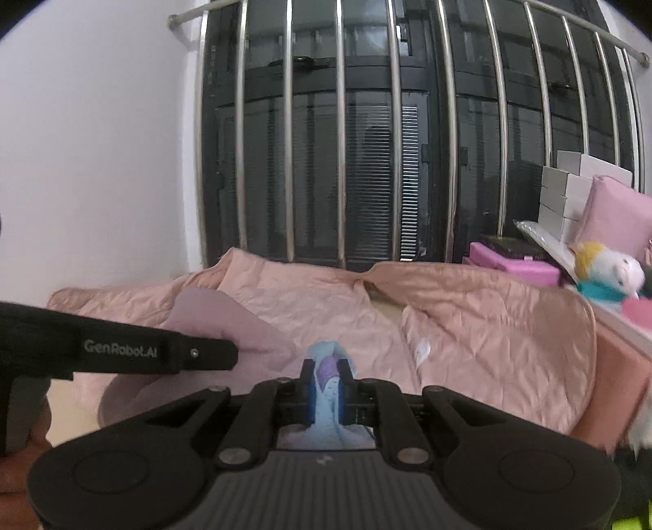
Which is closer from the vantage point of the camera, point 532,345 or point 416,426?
point 416,426

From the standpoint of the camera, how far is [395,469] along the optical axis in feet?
0.171

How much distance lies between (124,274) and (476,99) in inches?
39.98

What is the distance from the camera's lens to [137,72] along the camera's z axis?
534 millimetres

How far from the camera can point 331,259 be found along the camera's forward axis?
821mm

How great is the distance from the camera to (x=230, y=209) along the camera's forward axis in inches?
34.88

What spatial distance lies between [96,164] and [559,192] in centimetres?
103.2

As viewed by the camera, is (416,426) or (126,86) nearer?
(416,426)

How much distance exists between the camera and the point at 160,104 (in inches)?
26.32

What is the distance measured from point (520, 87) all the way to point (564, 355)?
715mm

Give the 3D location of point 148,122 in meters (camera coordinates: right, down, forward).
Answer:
(-0.501, -0.489, 0.647)

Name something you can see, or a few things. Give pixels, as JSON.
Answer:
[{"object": "pink cushion", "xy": [615, 216]}, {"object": "dark window", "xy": [367, 163]}, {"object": "stuffed toy", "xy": [607, 273]}, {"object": "mauve pillow", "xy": [232, 322]}]

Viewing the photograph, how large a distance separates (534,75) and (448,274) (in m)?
0.664

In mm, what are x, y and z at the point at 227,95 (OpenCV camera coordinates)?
(-301, -610, 744)

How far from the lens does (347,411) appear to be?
0.302 feet

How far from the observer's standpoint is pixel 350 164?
765mm

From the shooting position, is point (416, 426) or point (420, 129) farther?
point (420, 129)

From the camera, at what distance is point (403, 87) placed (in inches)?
26.05
